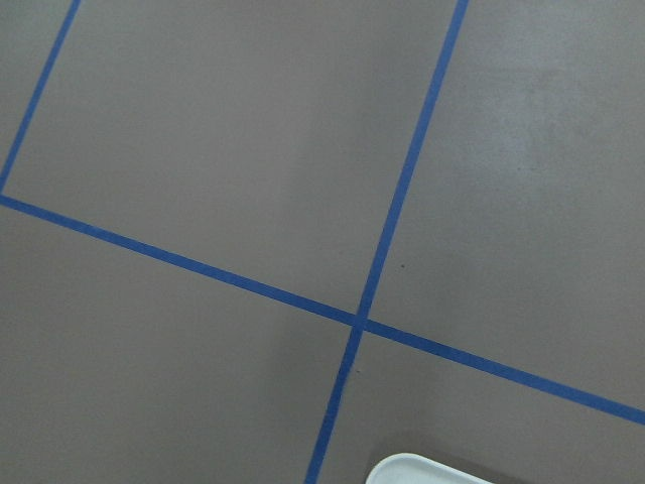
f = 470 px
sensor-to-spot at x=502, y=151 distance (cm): 40.4
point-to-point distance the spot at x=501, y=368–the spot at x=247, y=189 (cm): 26.8
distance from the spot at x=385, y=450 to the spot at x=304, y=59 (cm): 35.7
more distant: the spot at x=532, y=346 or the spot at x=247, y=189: spot at x=247, y=189
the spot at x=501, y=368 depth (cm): 37.4
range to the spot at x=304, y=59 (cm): 44.8
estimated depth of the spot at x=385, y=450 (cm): 37.5
